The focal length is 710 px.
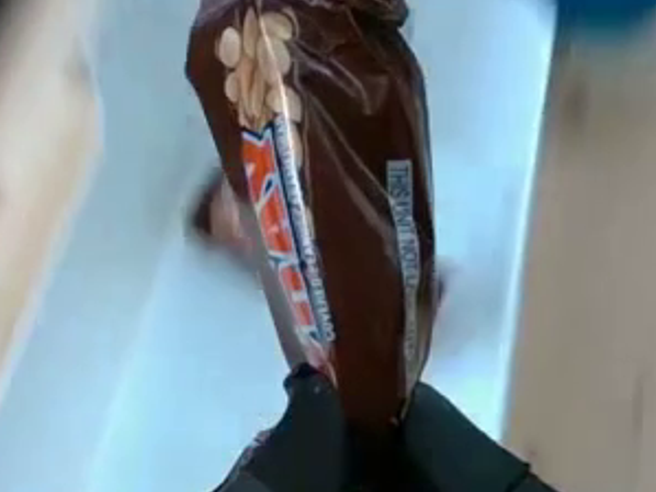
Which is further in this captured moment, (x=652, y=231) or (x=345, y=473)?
(x=652, y=231)

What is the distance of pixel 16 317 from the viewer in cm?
27.1

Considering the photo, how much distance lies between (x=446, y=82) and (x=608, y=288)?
0.085m

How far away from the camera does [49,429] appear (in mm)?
209

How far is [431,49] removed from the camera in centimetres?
22.3

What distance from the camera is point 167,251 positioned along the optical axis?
26.1 cm

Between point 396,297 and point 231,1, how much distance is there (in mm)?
45

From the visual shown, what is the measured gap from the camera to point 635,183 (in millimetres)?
248

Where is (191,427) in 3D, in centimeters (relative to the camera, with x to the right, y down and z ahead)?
(-4.6, 6.0, 23.3)

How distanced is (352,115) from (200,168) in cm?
18.7

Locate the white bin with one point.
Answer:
(470, 148)

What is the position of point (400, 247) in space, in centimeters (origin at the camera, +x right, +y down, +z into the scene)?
(0.9, 0.0, 9.3)

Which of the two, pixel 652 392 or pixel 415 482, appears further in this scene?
pixel 652 392

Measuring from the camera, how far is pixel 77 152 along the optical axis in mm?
304

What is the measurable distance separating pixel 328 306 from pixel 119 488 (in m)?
0.167

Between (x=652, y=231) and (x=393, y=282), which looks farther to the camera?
(x=652, y=231)

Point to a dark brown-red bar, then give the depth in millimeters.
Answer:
(325,148), 89 millimeters

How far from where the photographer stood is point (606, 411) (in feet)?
0.705

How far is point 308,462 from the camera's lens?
76mm
